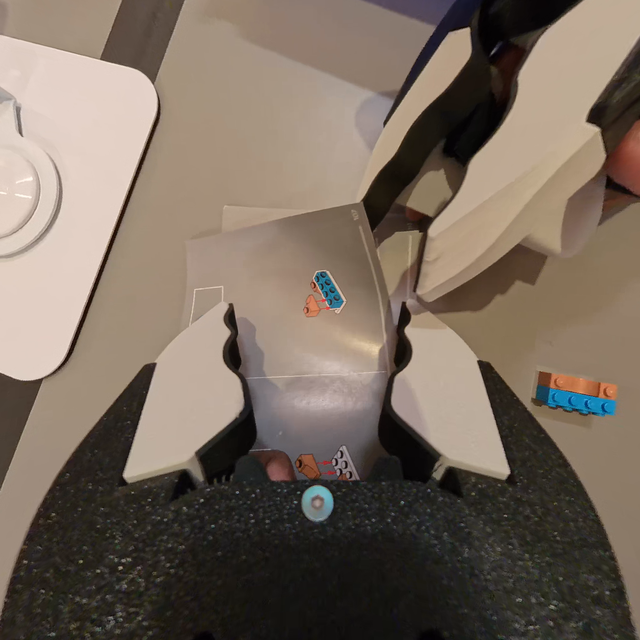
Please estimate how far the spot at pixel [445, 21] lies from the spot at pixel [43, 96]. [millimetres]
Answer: 267 mm
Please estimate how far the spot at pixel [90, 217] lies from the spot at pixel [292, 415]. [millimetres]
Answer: 192 mm
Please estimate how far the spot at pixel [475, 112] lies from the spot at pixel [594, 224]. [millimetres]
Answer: 66 mm
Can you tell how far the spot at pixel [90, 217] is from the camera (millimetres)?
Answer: 184 mm
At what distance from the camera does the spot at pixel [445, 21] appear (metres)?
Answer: 0.116 m
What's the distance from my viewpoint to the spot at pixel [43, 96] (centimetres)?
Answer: 19.3 cm
